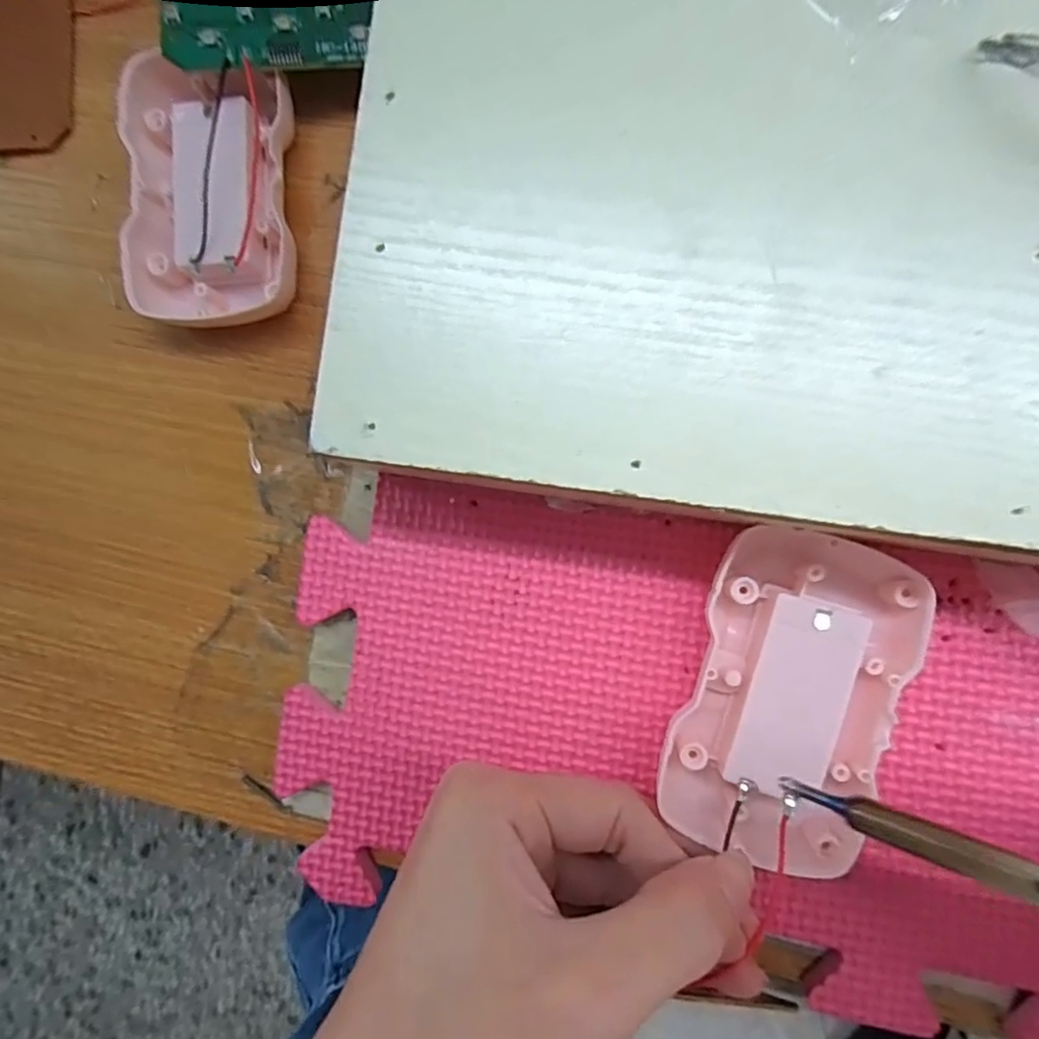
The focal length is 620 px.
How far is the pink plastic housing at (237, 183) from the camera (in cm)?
20.4
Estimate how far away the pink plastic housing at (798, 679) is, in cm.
17.2
